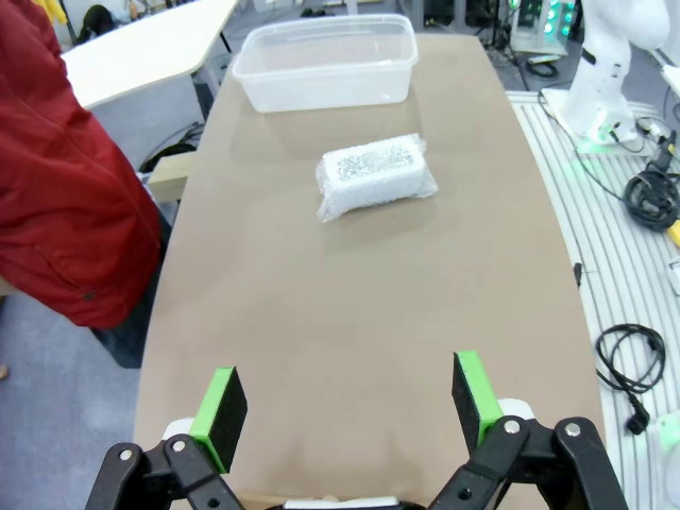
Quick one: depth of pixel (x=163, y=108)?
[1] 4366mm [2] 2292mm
[2]
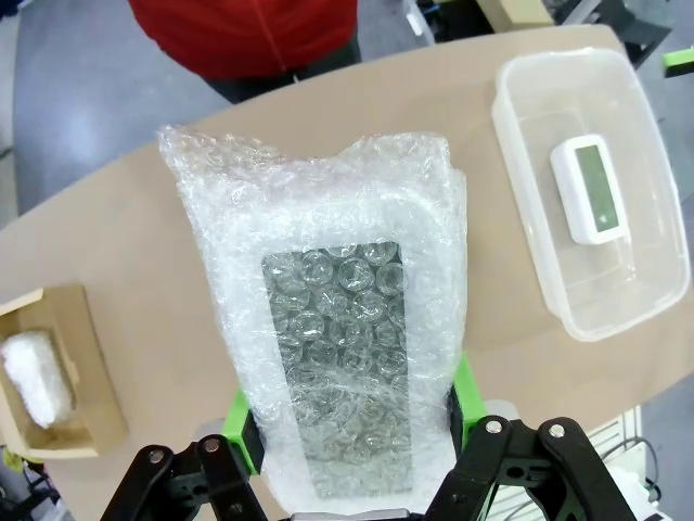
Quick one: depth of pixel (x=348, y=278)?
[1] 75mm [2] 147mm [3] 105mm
[3]
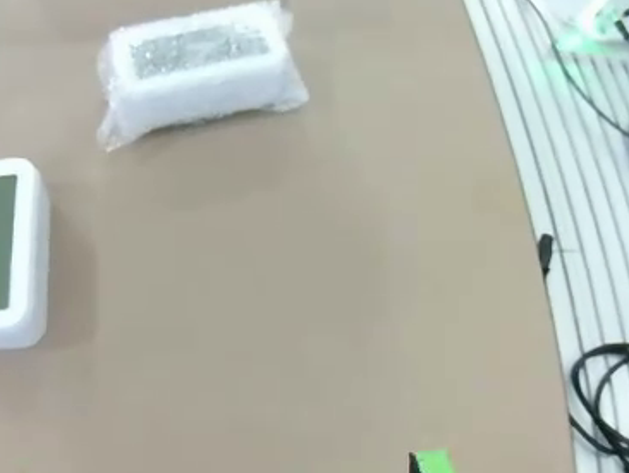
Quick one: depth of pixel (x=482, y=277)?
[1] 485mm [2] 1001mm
[1]
